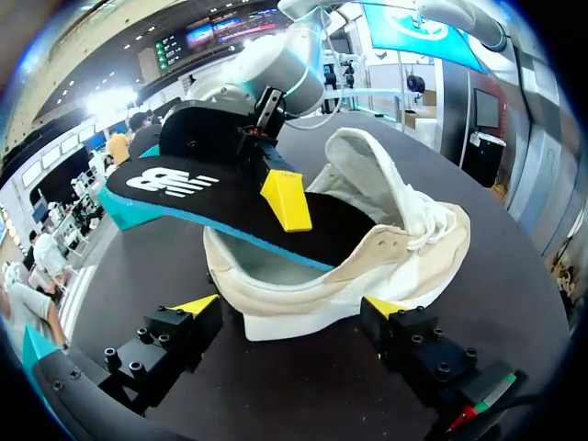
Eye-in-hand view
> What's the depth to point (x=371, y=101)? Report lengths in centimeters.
372.2 centimetres
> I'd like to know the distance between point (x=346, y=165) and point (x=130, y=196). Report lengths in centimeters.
15.1 centimetres
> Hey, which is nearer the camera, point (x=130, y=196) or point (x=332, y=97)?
point (x=130, y=196)
